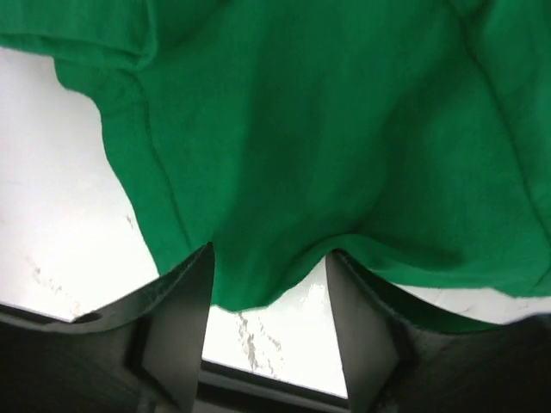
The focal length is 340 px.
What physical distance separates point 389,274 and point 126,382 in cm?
10.5

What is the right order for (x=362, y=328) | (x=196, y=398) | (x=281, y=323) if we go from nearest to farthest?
(x=362, y=328)
(x=281, y=323)
(x=196, y=398)

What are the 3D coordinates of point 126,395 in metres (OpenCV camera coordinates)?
(-0.029, 0.036, 0.064)

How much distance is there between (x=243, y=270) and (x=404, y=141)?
0.272ft

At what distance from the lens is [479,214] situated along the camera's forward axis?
11.8cm

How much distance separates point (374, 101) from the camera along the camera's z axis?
113mm

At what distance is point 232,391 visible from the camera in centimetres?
20.5

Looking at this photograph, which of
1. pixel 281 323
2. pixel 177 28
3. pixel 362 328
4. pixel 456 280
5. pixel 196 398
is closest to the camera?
pixel 362 328

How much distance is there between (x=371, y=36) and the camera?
104mm

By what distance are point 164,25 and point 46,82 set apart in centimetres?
5.9

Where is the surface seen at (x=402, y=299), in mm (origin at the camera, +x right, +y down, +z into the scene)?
(33, 24, 87)

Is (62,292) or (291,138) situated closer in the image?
(291,138)

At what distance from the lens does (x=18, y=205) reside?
160mm

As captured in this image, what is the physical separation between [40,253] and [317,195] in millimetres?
146

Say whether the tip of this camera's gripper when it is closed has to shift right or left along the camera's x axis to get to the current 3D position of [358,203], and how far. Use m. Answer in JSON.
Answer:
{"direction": "right", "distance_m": 0.034}

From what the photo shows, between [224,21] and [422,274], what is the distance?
0.386 ft

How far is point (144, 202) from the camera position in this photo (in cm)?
14.2

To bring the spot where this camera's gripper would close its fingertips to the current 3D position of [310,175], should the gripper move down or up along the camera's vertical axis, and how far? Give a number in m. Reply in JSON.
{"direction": "up", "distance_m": 0.033}

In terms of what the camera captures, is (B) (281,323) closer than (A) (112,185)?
No

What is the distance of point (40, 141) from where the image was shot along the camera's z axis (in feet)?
0.471

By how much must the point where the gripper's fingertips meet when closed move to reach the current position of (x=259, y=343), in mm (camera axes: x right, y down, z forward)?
(-6, 53, 33)

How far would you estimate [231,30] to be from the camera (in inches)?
4.25

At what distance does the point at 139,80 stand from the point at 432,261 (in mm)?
127

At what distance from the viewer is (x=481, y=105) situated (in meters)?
0.107

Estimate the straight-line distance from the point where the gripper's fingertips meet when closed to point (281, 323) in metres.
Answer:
0.046

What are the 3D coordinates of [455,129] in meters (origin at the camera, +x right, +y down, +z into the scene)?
(0.060, -0.026, 0.110)

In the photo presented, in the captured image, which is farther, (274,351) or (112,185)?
(274,351)
